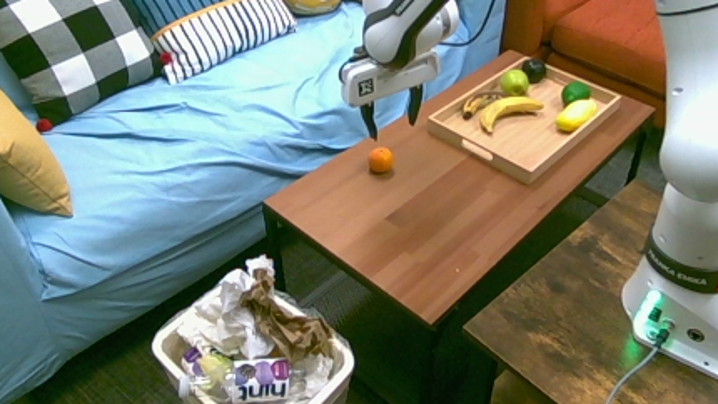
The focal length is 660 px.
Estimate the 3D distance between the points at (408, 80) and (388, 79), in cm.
4.6
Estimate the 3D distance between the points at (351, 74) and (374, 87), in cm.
6.0
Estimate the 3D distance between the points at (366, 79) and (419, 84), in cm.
12.8
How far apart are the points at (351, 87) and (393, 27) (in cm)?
21.1
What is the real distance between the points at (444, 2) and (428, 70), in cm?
32.3
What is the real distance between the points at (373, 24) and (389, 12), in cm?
4.0
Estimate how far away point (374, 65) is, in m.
1.188
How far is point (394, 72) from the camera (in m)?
1.223
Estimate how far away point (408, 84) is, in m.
1.251
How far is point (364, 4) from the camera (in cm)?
113.5
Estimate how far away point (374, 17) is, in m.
1.024
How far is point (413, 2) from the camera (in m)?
0.966
